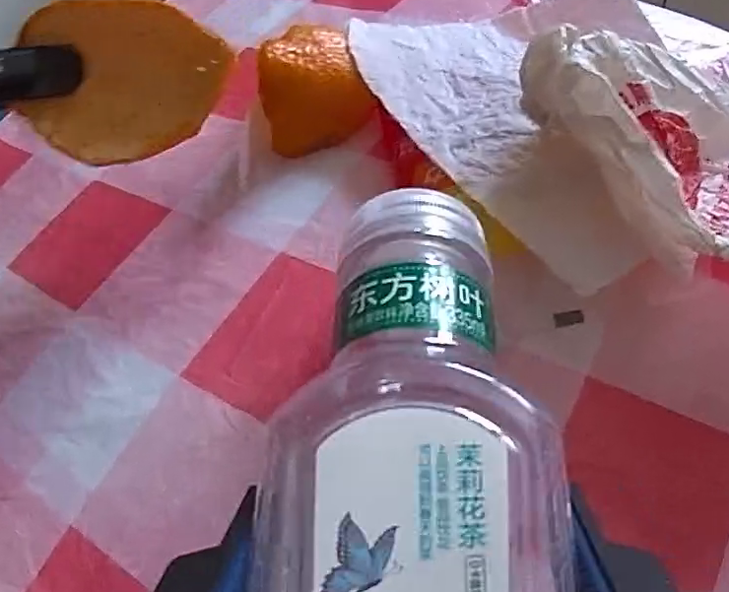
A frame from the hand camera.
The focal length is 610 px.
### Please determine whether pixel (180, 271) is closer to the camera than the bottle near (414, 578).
nope

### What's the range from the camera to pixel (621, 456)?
5.8 inches

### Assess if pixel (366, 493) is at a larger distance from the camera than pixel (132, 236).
nope

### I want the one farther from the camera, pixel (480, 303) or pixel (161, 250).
pixel (161, 250)

